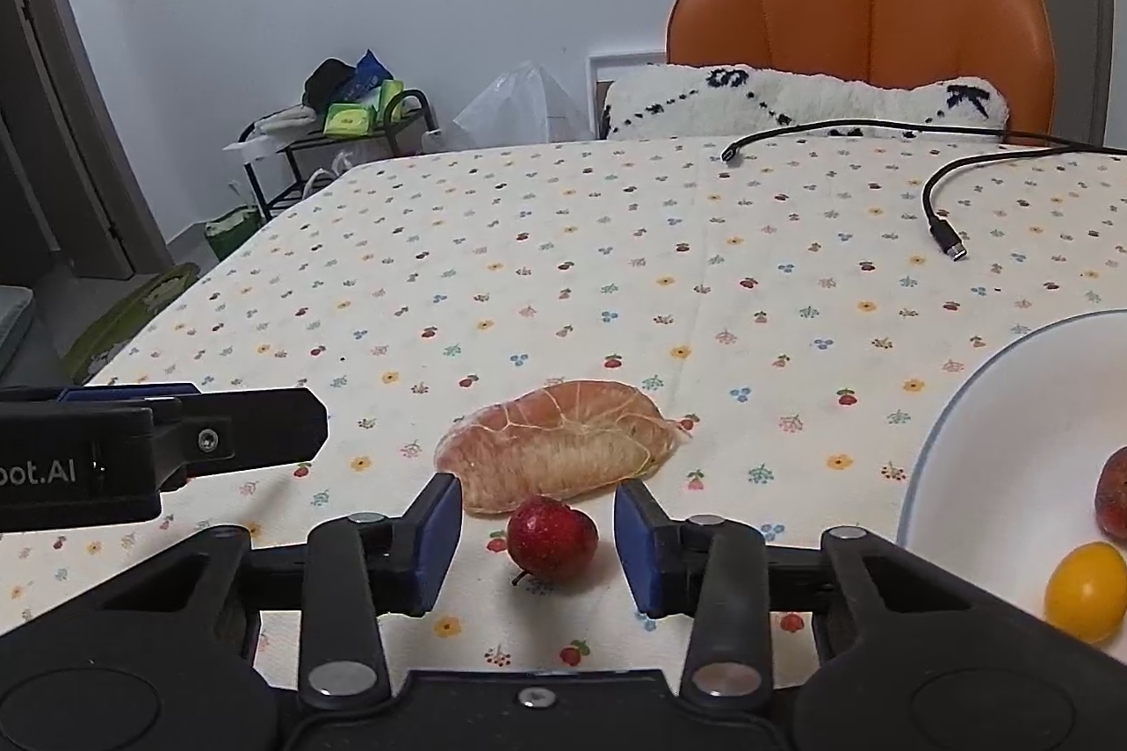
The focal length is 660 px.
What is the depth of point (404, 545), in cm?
10.1
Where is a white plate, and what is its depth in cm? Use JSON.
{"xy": [998, 504], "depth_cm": 13.6}
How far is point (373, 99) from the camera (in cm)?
175.2
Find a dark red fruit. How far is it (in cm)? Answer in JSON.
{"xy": [553, 540], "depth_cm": 16.7}
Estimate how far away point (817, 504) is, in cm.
17.6
